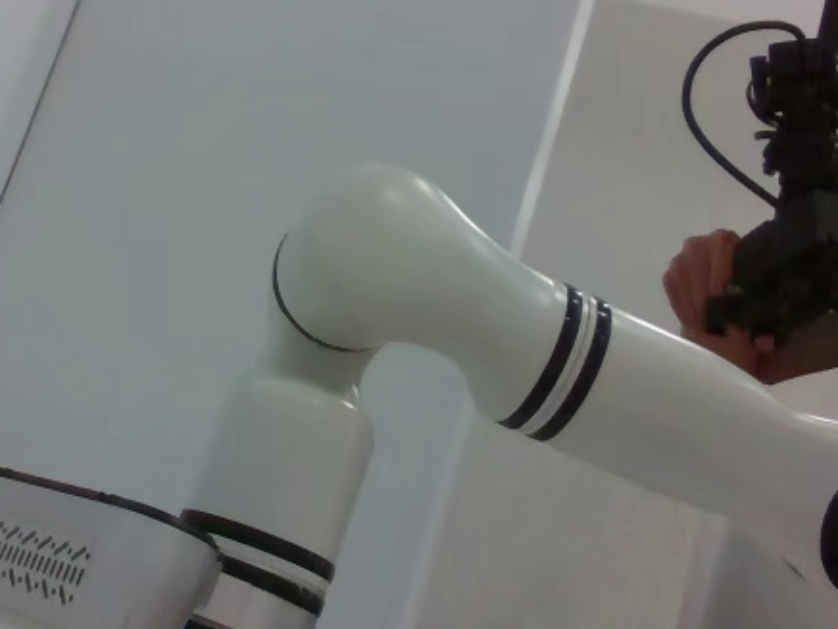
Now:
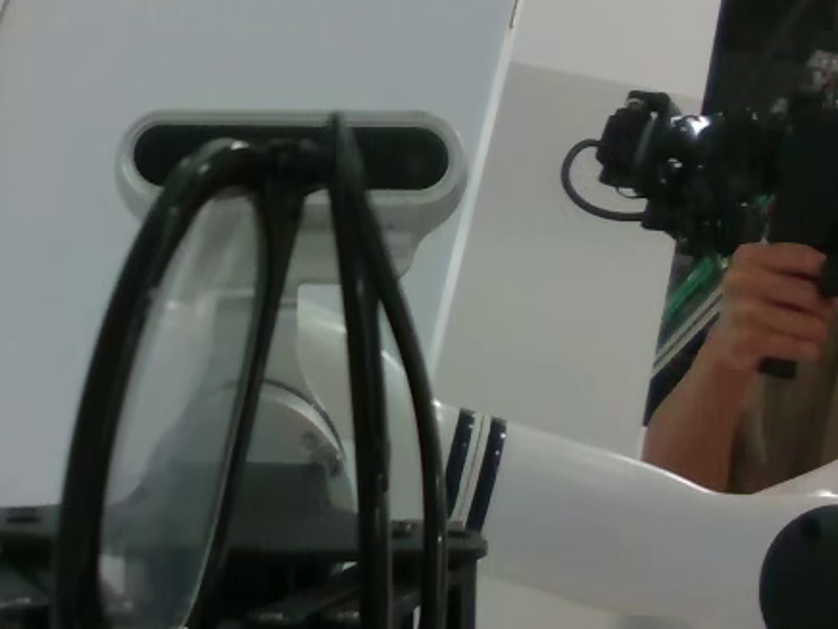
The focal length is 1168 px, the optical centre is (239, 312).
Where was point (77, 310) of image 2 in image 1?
[164, 230]
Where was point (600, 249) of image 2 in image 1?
[700, 191]
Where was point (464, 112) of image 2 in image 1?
[546, 41]
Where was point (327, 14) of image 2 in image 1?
out of view
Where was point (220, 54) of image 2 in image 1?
out of view
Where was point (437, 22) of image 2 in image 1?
out of view
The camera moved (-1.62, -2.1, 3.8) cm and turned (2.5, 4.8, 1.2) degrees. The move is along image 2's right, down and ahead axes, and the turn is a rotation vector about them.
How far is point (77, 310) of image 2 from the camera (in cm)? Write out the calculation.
Same point in image 1: (164, 230)
Lens distortion: small
With the camera's turn undone = (164, 230) rotated by (-2.5, -4.8, -1.2) degrees = (64, 283)
Disparity in y = 283 - 310 = -27 px
Pixels from centre = 283 - 312 = -29 px
Depth = (focal length * move down - pixels from centre * move ahead) / disparity = (1168 * (-2.1) - (-29) * 3.8) / (-27) = (-2452.8 - (-110.2)) / (-27) = -2342.6 / (-27) = 86.8 cm
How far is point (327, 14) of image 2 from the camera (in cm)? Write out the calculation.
Same point in image 1: out of view, so can't triangulate
Estimated depth: about 92.0 cm
